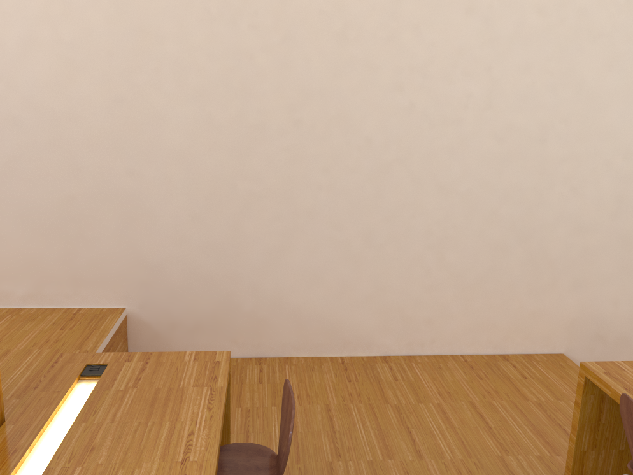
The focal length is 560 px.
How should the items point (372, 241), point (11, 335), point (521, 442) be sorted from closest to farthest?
point (521, 442), point (11, 335), point (372, 241)

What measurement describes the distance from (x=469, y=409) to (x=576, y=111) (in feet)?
6.91

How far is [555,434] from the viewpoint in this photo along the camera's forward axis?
10.3 ft

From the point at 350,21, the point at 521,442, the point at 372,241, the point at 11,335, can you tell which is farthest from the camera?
the point at 372,241

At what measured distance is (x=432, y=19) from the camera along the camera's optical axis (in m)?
3.59

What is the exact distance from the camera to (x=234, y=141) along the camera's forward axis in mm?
3646

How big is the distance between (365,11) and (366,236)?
4.76 feet

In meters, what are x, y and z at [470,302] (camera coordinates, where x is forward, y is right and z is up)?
(4.05, 1.11, -0.47)

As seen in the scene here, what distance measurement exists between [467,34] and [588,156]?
1203mm

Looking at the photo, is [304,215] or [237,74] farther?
[304,215]

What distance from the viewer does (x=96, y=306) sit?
150 inches

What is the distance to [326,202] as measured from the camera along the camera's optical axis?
3791 millimetres

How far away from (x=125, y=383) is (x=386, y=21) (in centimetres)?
263

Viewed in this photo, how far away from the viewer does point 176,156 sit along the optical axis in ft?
11.9

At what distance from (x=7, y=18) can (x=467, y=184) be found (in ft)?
10.0

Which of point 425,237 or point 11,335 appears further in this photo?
point 425,237

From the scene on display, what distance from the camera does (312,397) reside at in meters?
3.45

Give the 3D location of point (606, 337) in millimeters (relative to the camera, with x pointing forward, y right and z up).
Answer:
(4223, 2174, -752)

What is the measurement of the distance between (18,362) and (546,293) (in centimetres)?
343

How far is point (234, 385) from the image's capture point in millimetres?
3570

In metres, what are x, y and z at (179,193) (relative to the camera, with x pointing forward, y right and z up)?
(3.69, -0.89, 0.28)

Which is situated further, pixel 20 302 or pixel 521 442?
pixel 20 302

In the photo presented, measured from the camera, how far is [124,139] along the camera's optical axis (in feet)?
11.7
